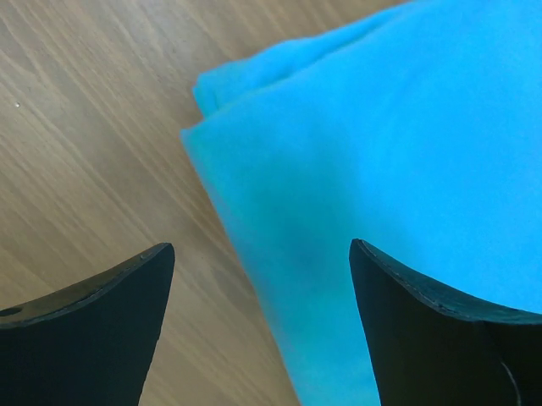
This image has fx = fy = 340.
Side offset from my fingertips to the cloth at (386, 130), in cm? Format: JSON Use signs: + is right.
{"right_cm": 6.9}
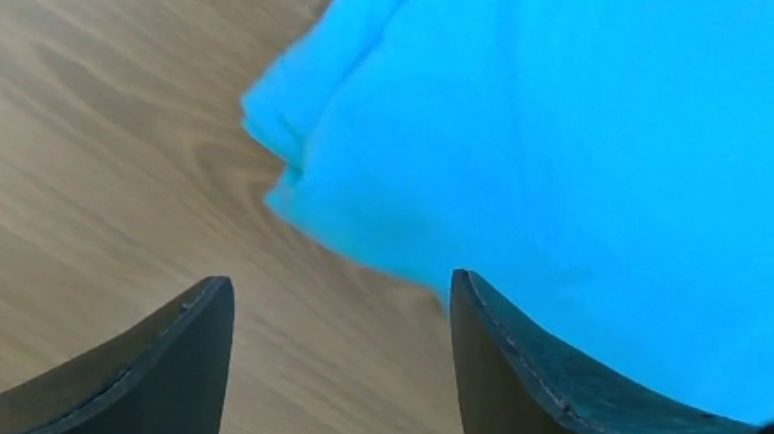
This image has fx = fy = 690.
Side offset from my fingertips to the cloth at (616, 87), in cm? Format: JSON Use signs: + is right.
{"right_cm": 9.2}
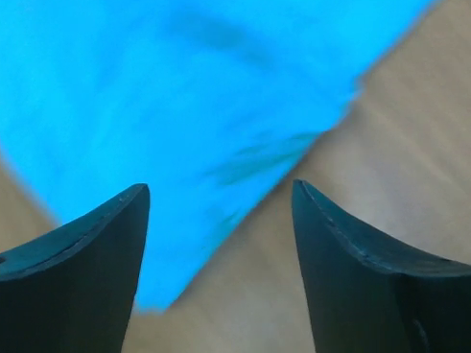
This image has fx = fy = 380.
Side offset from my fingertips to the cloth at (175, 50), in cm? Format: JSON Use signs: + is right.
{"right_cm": -3.2}
